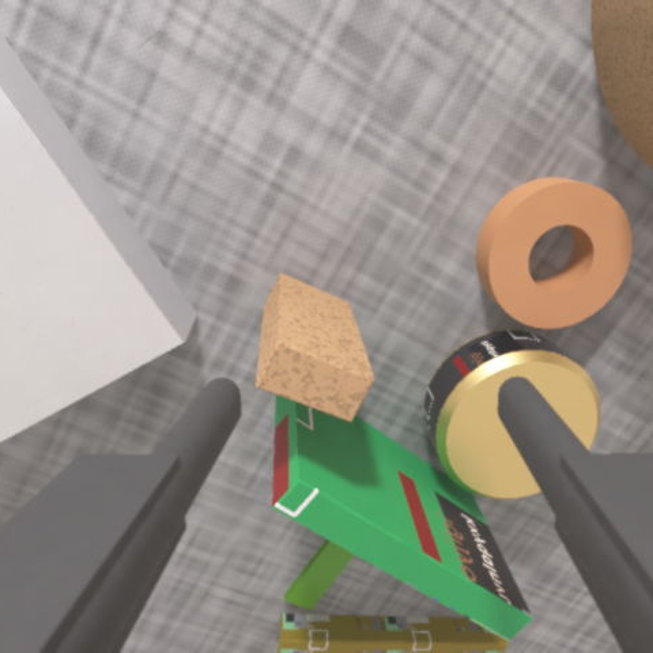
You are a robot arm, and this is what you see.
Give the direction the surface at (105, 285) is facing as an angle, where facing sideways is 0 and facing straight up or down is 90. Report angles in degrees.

approx. 90°

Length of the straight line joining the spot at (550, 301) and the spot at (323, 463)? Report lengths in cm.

approx. 13.2 centimetres

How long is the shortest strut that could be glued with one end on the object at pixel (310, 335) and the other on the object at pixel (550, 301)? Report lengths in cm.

approx. 6.5 centimetres

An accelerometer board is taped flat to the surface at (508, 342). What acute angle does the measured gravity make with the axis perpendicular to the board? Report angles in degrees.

approx. 90°

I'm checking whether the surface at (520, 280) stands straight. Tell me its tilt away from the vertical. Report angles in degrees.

approx. 90°

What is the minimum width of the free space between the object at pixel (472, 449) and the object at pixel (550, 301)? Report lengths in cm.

approx. 0.7 centimetres

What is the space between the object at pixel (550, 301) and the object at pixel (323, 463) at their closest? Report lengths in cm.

approx. 9.2 centimetres

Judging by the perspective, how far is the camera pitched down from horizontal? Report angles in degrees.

approx. 69°

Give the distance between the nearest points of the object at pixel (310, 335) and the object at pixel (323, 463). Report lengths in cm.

approx. 2.7 centimetres

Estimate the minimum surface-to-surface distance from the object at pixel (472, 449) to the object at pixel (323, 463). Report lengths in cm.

approx. 1.0 centimetres

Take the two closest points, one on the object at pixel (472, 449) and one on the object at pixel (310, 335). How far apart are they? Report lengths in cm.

approx. 5.7 centimetres

